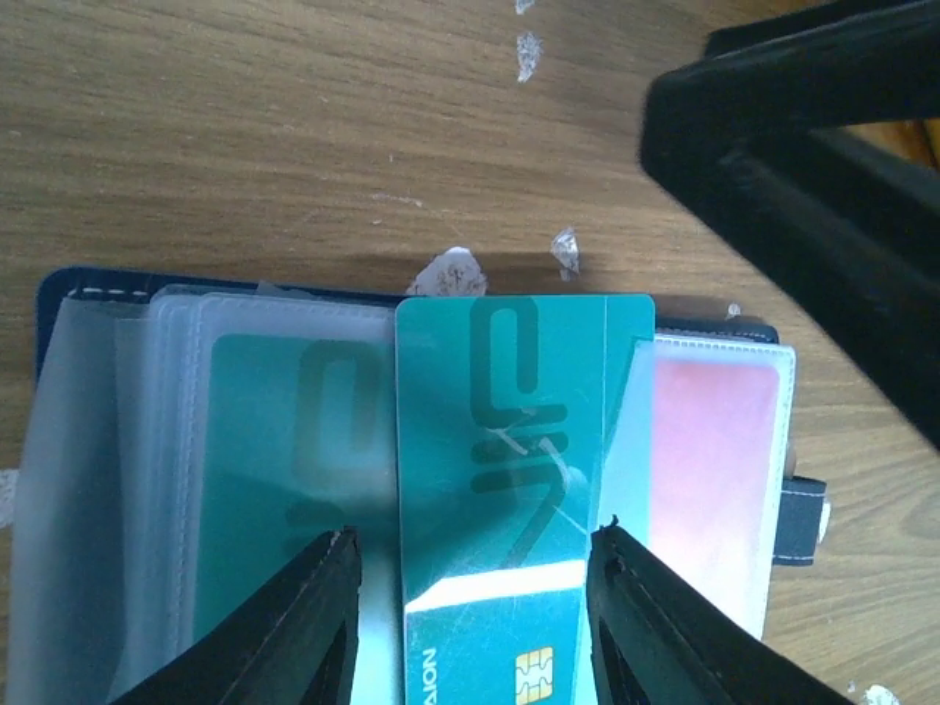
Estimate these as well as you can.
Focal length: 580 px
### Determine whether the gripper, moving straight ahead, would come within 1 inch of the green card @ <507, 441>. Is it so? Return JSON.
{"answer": true}

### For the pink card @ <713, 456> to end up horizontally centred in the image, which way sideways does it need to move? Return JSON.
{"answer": "left"}

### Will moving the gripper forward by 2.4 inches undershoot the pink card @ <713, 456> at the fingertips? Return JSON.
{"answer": false}

